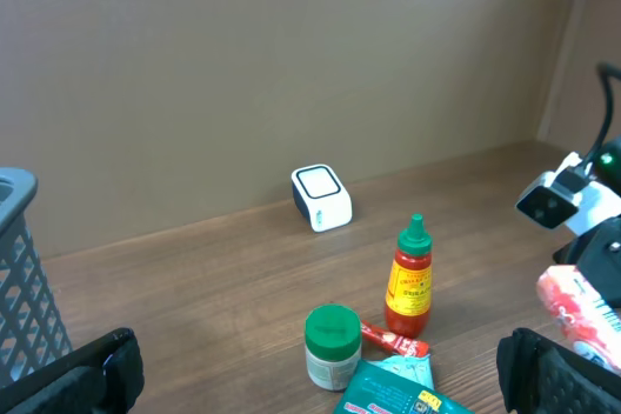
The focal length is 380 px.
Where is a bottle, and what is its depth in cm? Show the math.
Location: (409, 286)
Opposite edges: (391, 274), (431, 277)
Size in the image = sqrt((431 - 391)^2 + (277 - 274)^2) = 40 px
True size ≈ 4.9 cm
Distance = focal length * true size / size in the image = 380 * 4.9 / 40 = 46.6 cm
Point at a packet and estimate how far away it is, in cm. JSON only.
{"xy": [386, 399], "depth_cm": 39.4}
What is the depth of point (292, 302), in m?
0.582
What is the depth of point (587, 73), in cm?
94.9
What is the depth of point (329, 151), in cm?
84.4
